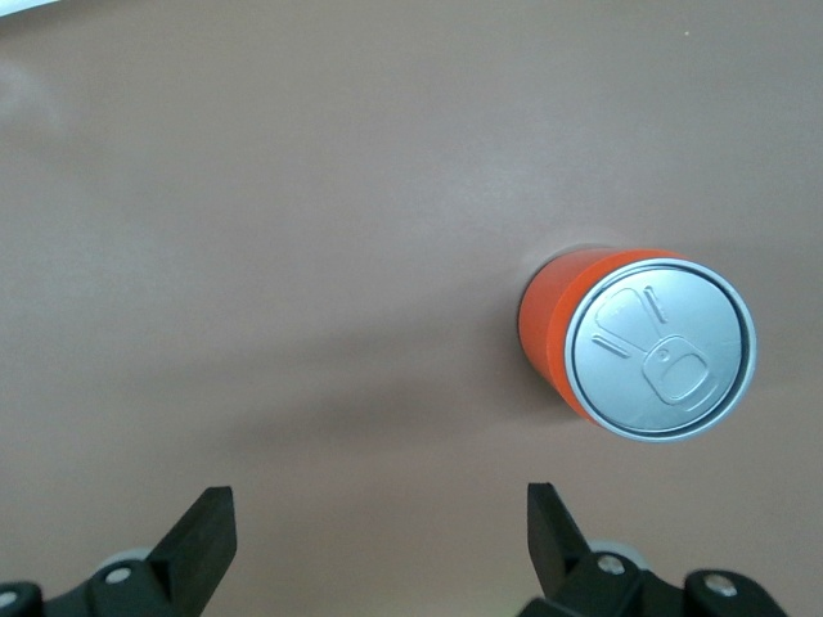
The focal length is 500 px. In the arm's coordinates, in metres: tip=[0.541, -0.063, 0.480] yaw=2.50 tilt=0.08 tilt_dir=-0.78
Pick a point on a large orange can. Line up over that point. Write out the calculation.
Large orange can: at (641, 337)
Going straight down, the gripper lands at: (431, 317)
Gap right in the picture ≈ 0.191 m
Gap up in the picture ≈ 0.005 m, after correcting for the viewing angle (in raw pixels, the point is below the landing spot)
Picture right, in the arm's axes = (cos(yaw), sin(yaw)) = (cos(2.50), sin(2.50)) = (-0.801, 0.598)
Picture up, in the arm's axes = (-sin(yaw), cos(yaw)) = (-0.598, -0.801)
Move = gap right × picture right + gap up × picture up = 0.191 × (-0.801, 0.598) + 0.005 × (-0.598, -0.801) = (-0.156, 0.110) m
New position = tip + move = (0.541, -0.063) + (-0.156, 0.110) = (0.385, 0.047) m
Length of the move = √((-0.156)² + 0.110²) = 0.191 m
Lined up to begin with (within 0.02 m)? 0.191 ≥ 0.02, so no
